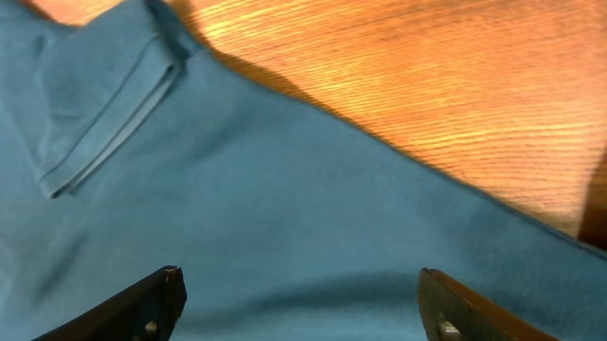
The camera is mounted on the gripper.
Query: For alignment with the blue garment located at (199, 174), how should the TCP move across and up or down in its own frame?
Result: Left by 7.5cm, then down by 2.7cm.
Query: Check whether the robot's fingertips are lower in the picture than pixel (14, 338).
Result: No.
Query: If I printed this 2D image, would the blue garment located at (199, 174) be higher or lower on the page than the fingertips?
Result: Higher.
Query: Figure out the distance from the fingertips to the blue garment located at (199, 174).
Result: About 15.5cm.
